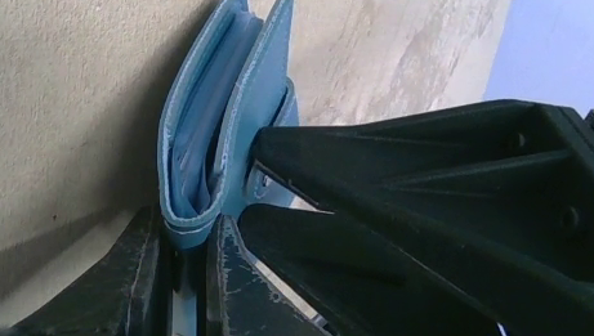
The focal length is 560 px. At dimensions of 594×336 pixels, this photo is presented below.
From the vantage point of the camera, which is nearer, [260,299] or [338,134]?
[260,299]

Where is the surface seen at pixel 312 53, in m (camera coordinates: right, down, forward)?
(0.006, -0.047, 0.228)

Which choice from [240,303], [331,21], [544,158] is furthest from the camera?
[331,21]

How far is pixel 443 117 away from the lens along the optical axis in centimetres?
16.4

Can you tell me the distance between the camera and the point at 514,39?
64.0 cm

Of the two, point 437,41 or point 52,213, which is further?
point 437,41

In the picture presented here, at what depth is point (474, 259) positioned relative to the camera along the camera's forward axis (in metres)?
0.131

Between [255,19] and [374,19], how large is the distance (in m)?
0.136

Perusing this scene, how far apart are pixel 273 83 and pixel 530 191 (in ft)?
0.240

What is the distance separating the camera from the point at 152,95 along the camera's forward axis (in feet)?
0.491

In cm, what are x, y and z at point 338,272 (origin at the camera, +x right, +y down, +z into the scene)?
(1.1, 3.1, 17.2)

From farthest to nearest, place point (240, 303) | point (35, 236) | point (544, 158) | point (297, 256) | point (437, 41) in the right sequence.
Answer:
point (437, 41) > point (297, 256) > point (544, 158) > point (35, 236) > point (240, 303)

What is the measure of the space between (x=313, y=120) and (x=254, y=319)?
7.03 inches

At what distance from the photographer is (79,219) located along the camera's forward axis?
0.460 feet

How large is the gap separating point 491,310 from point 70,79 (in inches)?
4.23

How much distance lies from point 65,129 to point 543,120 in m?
0.126

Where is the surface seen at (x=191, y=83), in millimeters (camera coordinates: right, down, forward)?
(-26, -21, 134)

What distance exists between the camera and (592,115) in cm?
16.2

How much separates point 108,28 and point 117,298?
7.1 cm

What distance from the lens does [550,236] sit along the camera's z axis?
14.7cm

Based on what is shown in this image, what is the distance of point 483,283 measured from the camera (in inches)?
5.12

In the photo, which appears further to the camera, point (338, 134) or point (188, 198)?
point (338, 134)

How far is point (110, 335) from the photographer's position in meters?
0.068
